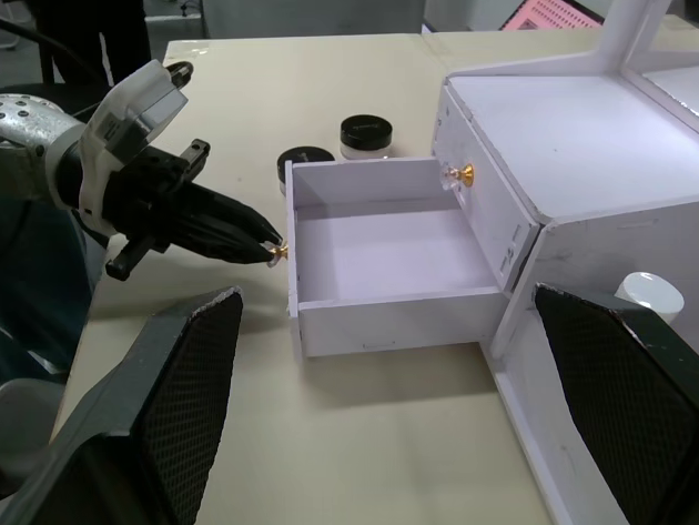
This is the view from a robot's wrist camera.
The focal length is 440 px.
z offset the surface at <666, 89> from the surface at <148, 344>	21 centimetres.
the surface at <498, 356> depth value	26 centimetres.
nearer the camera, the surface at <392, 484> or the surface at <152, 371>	The surface at <152, 371>.
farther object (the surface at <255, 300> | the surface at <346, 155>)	The surface at <346, 155>.
